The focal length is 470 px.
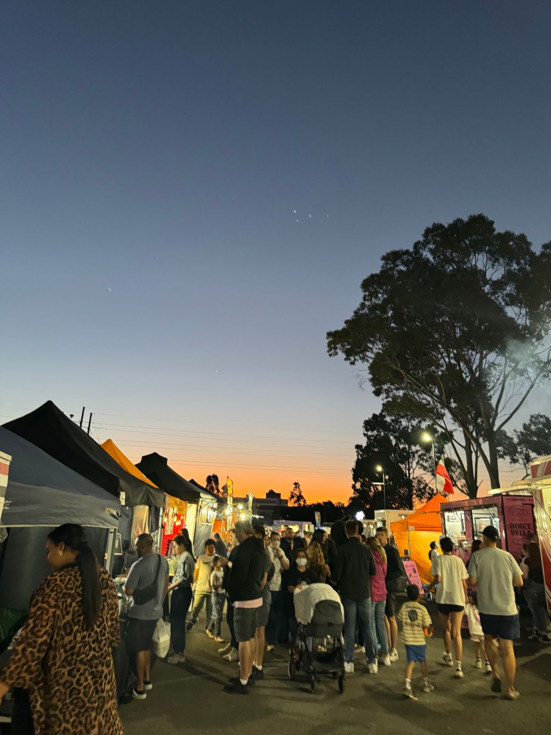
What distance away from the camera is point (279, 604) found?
774cm

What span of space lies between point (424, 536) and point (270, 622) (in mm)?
10565

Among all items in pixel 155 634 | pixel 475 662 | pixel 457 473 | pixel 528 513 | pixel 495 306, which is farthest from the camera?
pixel 457 473

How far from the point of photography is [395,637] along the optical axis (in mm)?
7367

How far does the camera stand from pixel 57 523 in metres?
4.41

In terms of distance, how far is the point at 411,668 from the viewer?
5.58 metres

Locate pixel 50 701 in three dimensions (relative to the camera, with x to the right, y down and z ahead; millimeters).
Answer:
(-1165, 1728, 2455)

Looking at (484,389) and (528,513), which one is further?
(484,389)

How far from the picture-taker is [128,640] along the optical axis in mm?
5074

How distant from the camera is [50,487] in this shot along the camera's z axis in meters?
4.60

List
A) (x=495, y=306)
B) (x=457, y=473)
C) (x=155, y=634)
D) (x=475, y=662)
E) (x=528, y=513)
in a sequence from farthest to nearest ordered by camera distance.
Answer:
(x=457, y=473), (x=495, y=306), (x=528, y=513), (x=475, y=662), (x=155, y=634)

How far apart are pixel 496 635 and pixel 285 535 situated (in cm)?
610

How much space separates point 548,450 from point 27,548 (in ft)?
76.6

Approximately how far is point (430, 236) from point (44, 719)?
776 inches

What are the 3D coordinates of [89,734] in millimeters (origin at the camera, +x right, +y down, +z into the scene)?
(-979, 1927, 2494)

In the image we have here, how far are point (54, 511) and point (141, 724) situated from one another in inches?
83.7

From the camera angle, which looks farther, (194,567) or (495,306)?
(495,306)

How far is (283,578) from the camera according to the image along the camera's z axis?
25.4 feet

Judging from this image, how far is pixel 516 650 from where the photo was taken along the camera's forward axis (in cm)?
793

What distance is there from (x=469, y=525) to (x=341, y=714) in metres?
8.97

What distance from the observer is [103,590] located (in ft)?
9.01

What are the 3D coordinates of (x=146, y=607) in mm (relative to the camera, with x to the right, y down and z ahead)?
(-1395, 2594, 5121)

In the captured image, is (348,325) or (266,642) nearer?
(266,642)
